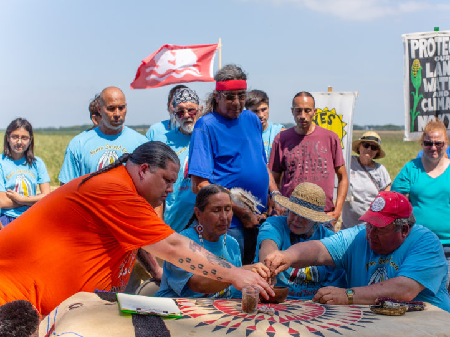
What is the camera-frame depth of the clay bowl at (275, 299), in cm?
307.4
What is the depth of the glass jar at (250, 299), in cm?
268.0
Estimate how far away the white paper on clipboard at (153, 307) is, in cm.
255.1
